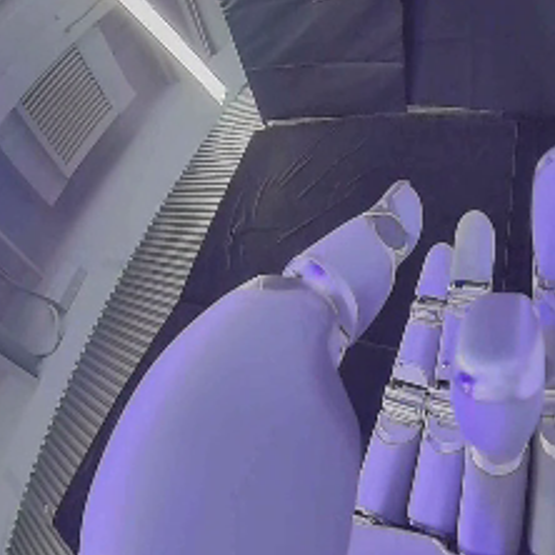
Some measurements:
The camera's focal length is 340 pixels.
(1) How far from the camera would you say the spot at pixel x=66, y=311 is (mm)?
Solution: 1589 millimeters.
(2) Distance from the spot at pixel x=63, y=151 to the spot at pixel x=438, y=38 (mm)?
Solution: 1871 millimeters.
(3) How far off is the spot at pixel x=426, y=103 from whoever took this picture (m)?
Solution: 1.128 meters.
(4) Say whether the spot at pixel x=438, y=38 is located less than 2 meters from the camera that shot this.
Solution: Yep.
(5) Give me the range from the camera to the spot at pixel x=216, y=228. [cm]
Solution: 130.9 centimeters.
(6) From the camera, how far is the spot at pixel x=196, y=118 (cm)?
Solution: 192.8 centimeters.
